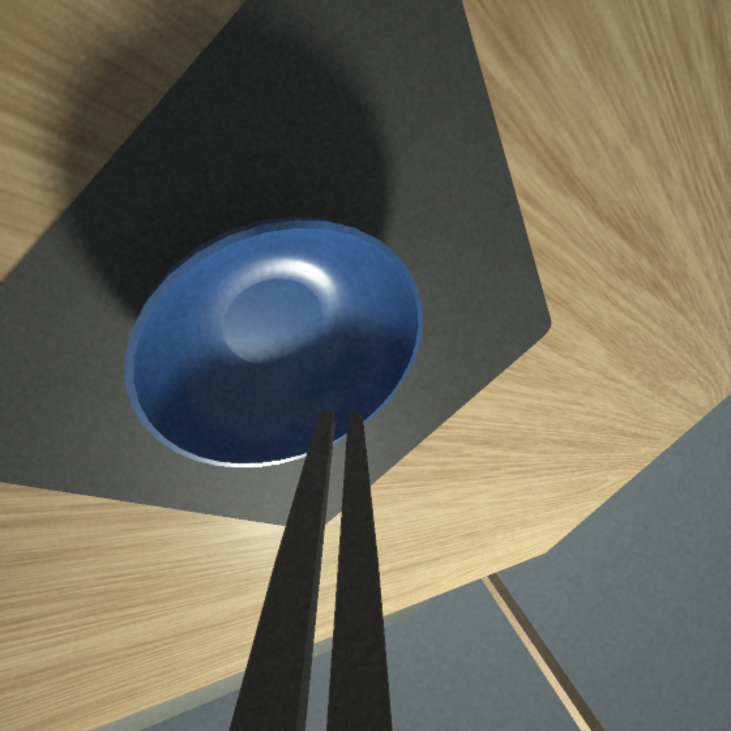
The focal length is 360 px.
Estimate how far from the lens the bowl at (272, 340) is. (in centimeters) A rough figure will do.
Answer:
Approximately 22 cm.
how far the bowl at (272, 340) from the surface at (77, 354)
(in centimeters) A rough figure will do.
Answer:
Approximately 9 cm.
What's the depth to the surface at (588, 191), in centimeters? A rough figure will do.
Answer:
Approximately 27 cm.
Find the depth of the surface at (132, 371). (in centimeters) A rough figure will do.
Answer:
Approximately 14 cm.
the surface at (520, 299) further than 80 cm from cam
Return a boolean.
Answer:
False
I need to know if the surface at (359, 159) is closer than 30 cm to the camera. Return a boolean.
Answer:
True
